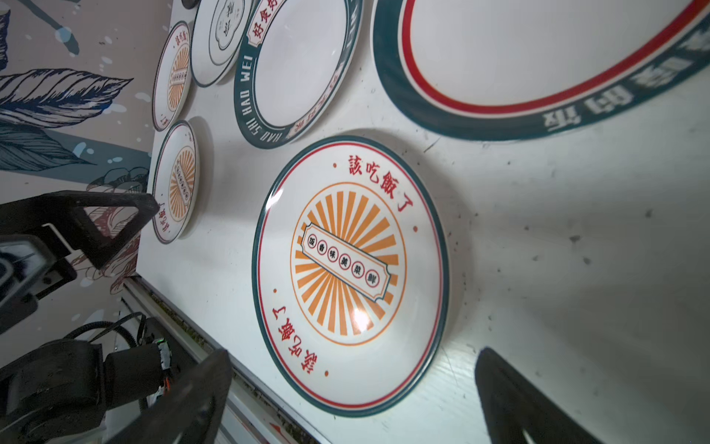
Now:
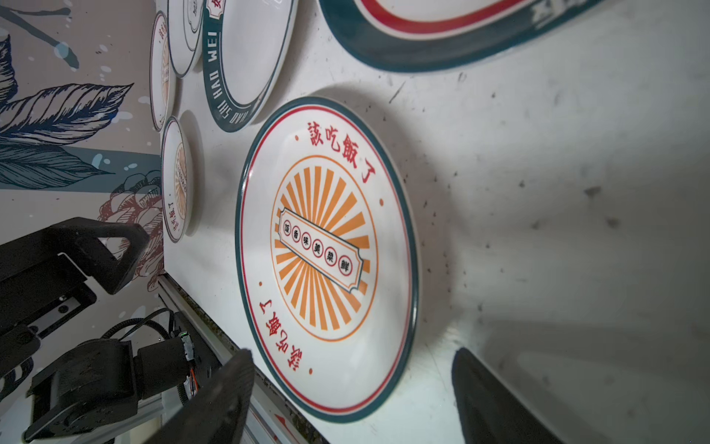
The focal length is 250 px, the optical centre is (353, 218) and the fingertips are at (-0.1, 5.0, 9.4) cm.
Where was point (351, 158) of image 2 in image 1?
[389, 190]
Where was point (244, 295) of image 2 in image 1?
[257, 301]
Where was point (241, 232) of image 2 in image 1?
[261, 241]
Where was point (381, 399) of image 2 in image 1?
[401, 395]
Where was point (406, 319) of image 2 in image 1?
[434, 325]
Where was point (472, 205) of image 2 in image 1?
[488, 239]
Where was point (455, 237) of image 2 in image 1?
[472, 262]
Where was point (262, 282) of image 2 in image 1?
[277, 289]
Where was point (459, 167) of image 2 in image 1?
[479, 209]
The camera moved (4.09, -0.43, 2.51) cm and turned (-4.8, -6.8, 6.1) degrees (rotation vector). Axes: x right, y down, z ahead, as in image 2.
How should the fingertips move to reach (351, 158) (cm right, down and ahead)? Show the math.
In image 1: (389, 190)
Lens distortion: small
With the camera's turn undone = (389, 190) rotated by (4.8, 6.8, -6.1) degrees = (416, 162)
Parallax in x = 416 - 351 = 65 px
Pixels from centre = 416 - 353 = 63 px
Depth = (focal length × move right - pixels from centre × move ahead) / parallax = (250 × 4.09 - 63 × 2.51) / 65 = (1022.5 - 158.13) / 65 = 864.37 / 65 = 13.3 cm
Right of the camera ≈ -0.1 cm
Down from the camera ≈ -3.0 cm
From the fingertips = (right, down, depth) - fingertips = (-0.1, -3.0, 13.3) - (-0.1, 5.0, 9.4) = (0.0, -8.0, 3.9) cm
Is that point where the fingertips would close? no
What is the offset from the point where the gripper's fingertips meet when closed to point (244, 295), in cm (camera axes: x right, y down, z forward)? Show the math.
In image 1: (257, 301)
Lens distortion: small
With the camera's turn undone = (257, 301) rotated by (4.8, 6.8, -6.1) degrees = (299, 283)
Parallax in x = 299 - 244 = 55 px
Pixels from centre = 299 - 353 = -54 px
Depth = (focal length × move right - pixels from centre × move ahead) / parallax = (250 × 4.09 - (-54) × 2.51) / 55 = (1022.5 - (-135.54)) / 55 = 1158.04 / 55 = 21.1 cm
Right of the camera ≈ -9.2 cm
Down from the camera ≈ 6.1 cm
From the fingertips = (right, down, depth) - fingertips = (-9.2, 6.1, 21.1) - (-0.1, 5.0, 9.4) = (-9.1, 1.1, 11.7) cm
Is that point where the fingertips would close? no
